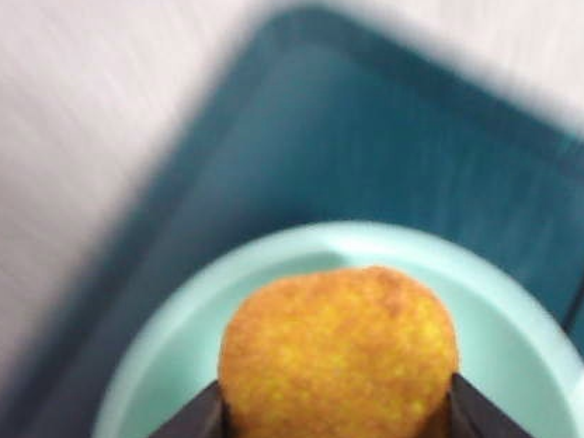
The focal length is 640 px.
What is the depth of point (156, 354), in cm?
15.6
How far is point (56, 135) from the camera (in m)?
0.236
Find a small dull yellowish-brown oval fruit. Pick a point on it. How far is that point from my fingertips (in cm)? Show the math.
Where the fingertips would meet: pixel (344, 396), depth ≈ 12.3 cm
Small dull yellowish-brown oval fruit: pixel (339, 361), depth ≈ 10.7 cm
Ahead = object depth − fingertip depth = 10.7 − 12.3 = -1.6 cm
Right of the fingertips ≈ -0.1 cm
Down from the fingertips ≈ -1.0 cm
Total distance = √(ahead² + right² + down²) = √((-1.6)² + (-0.1)² + (-1.0)²) = 1.9 cm
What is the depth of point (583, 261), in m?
0.230
